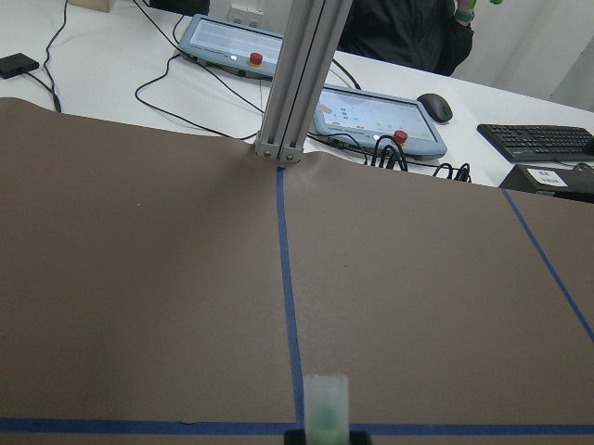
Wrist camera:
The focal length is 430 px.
Q: How much extra distance from the camera does the spot at pixel (159, 276) have compared with the spot at pixel (32, 364)? A rough figure will do. Reply in plain English.
A: Around 89 mm deeper.
Q: What's the spatial distance between the spot at pixel (159, 276) and the spot at pixel (141, 429)? A rough figure will do. Reply in plain English.
A: roughly 148 mm
Q: Of the spot at pixel (504, 324) and the spot at pixel (174, 387), which one is farther from the camera? Reply in plain English.
A: The spot at pixel (504, 324) is deeper.
Q: I'm checking: the spot at pixel (35, 199) further than 600 mm from the camera? Write 1 for yes and 0 for no.
A: 0
Q: Relative to the spot at pixel (141, 429), how far back does the spot at pixel (494, 37) sit? A rough figure will do. Reply in plain English.
A: About 1810 mm further away.
Q: Judging from the image, how far is the spot at pixel (504, 324) from the spot at pixel (494, 37)? A rough figure will do. Reply in plain English.
A: ~2076 mm
